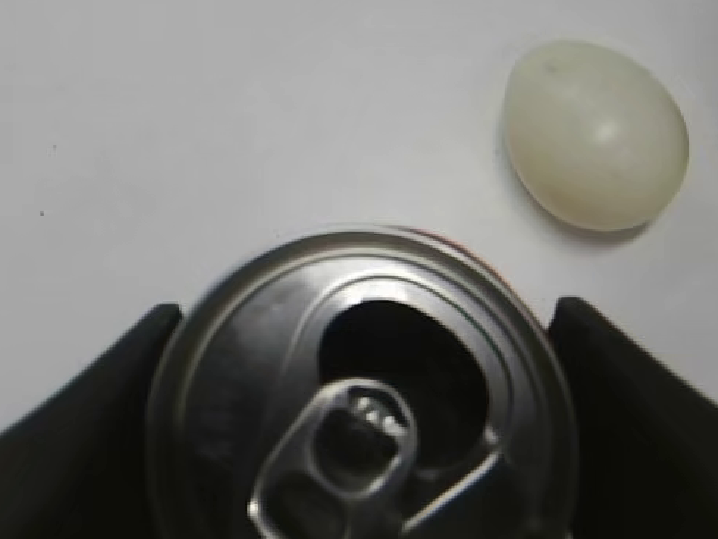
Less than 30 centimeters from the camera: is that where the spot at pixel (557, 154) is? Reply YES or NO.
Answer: YES
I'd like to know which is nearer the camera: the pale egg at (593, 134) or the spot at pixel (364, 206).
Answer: the pale egg at (593, 134)
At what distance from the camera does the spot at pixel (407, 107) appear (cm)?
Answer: 21.8 centimeters
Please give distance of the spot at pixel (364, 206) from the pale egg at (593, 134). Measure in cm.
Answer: 7.4 centimeters
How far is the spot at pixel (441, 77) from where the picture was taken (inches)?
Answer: 8.6 inches
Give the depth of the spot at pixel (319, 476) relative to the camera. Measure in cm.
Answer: 8.3 centimeters
